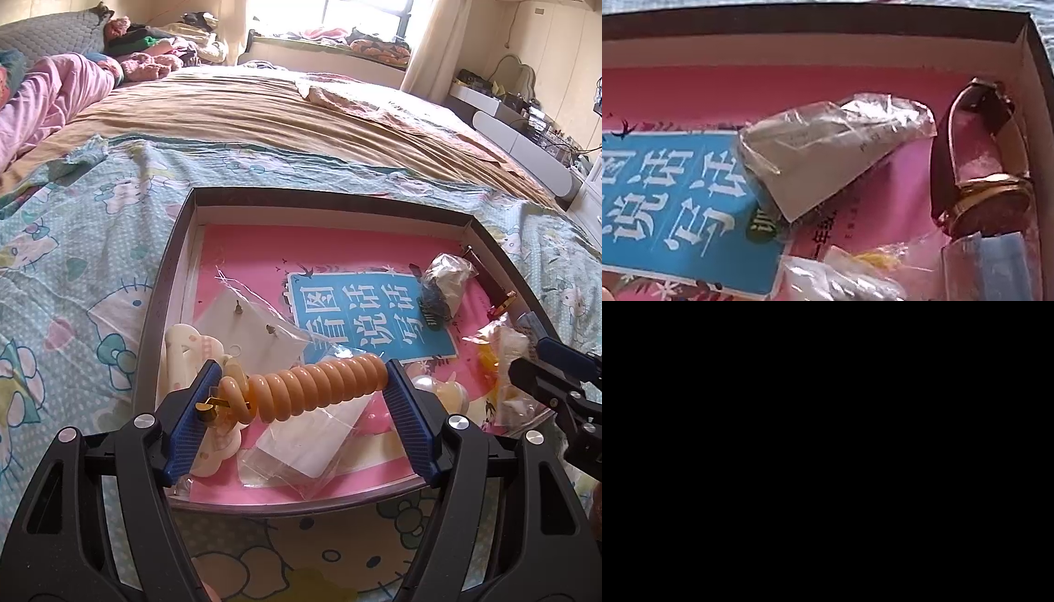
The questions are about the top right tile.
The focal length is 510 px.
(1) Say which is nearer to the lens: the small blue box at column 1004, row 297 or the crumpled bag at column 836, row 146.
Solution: The small blue box
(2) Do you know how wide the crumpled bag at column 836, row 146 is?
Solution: Roughly 0.032 m
